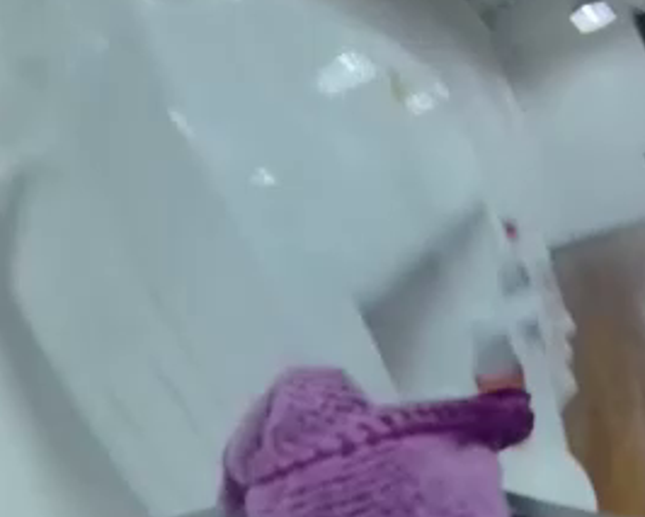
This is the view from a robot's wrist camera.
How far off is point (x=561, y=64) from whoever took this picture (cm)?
The depth is 369.8 centimetres.
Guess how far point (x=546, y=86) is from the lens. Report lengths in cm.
It's 382.8 centimetres away.
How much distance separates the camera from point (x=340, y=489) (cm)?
6.5 centimetres from the camera.
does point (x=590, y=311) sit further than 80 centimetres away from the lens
yes
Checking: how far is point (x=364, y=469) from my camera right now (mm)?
That's 65 millimetres.
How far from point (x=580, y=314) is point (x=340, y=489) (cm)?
About 196.3 centimetres apart.
